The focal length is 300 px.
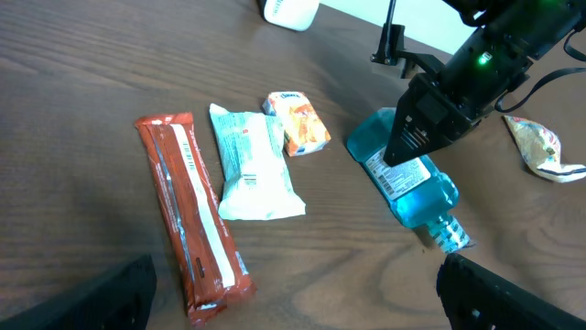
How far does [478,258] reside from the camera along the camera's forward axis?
0.388 meters

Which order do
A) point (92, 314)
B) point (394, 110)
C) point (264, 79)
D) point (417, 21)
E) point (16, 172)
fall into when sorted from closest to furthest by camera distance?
point (92, 314) < point (16, 172) < point (394, 110) < point (264, 79) < point (417, 21)

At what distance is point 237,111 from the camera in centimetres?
33.5

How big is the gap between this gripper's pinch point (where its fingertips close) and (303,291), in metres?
0.176

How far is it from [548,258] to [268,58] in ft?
1.753

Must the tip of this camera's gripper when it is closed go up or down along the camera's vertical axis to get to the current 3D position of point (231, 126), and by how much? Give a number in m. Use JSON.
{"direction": "up", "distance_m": 0.070}

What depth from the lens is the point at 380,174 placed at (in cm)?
36.1

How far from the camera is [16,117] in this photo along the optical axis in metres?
0.223

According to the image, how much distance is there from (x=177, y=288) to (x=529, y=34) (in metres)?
0.327

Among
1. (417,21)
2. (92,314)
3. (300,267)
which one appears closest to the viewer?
(92,314)

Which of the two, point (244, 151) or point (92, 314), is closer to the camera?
point (92, 314)

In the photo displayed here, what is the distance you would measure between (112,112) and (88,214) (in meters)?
0.099

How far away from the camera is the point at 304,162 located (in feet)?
1.115

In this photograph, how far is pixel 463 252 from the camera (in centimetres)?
38.1

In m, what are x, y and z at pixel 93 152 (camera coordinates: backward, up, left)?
(-0.236, 0.010, 0.161)

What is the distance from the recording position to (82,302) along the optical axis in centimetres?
6.5

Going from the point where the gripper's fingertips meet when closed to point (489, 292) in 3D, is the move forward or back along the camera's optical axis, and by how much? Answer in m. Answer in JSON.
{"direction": "back", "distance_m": 0.025}

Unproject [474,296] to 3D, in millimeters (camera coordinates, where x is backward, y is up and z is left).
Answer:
(-76, -34, -47)

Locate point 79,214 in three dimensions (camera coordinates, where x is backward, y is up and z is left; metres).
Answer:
(-0.207, -0.034, 0.152)

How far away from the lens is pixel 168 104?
11.63 inches

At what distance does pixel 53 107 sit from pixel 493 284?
12.12 inches

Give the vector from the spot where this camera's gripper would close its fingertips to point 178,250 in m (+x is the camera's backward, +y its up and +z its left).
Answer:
(-0.120, -0.028, 0.084)

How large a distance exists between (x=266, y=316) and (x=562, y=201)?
721 millimetres

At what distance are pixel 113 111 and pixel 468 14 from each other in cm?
32.5

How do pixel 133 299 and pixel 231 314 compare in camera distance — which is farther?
pixel 231 314

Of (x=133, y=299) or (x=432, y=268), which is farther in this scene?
(x=432, y=268)

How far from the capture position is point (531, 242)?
472 millimetres
